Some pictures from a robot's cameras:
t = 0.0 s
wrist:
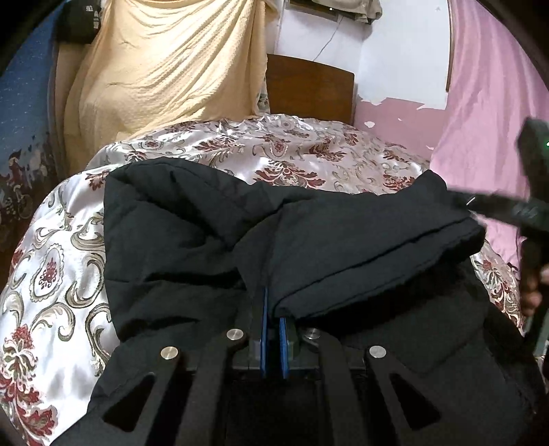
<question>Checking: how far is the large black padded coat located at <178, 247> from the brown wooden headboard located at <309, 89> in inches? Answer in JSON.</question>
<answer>{"value_in": 61.4}</answer>
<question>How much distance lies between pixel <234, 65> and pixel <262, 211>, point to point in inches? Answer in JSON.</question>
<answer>{"value_in": 46.8}</answer>
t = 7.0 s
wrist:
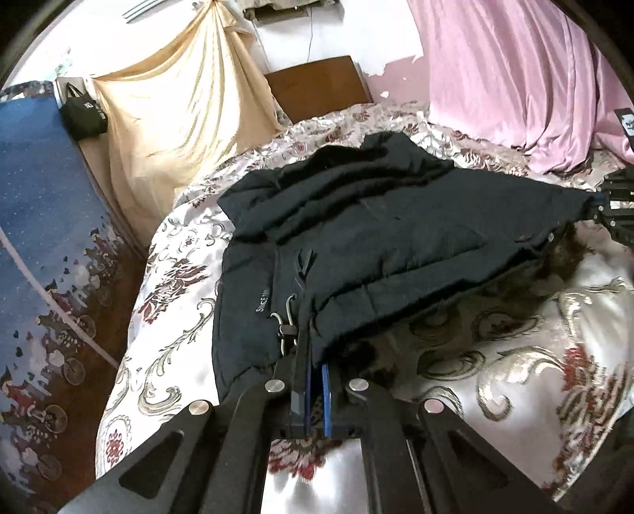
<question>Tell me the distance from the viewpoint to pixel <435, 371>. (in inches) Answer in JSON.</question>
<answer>{"value_in": 5.3}</answer>
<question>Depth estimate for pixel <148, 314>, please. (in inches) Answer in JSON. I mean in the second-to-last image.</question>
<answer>{"value_in": 4.7}</answer>
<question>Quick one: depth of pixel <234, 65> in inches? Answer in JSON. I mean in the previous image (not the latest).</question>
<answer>{"value_in": 33.8}</answer>
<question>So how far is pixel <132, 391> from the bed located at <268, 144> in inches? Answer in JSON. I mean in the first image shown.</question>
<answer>{"value_in": 23.0}</answer>
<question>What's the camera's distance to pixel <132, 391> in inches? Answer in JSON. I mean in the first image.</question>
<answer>{"value_in": 1.6}</answer>
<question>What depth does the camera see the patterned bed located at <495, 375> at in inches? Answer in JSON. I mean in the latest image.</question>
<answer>{"value_in": 4.4}</answer>
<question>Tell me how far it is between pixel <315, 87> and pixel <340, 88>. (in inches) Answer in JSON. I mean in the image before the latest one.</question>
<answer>{"value_in": 8.4}</answer>
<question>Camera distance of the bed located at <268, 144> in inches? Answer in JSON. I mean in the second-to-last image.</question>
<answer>{"value_in": 21.2}</answer>
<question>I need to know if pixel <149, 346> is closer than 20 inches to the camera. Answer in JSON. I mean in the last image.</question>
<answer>{"value": true}</answer>
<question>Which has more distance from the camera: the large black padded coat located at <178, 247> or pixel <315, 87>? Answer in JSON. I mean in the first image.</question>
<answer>{"value": "pixel <315, 87>"}</answer>
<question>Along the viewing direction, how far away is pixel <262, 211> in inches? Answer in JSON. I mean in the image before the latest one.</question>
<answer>{"value_in": 6.1}</answer>
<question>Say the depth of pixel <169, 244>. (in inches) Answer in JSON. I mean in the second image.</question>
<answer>{"value_in": 21.0}</answer>
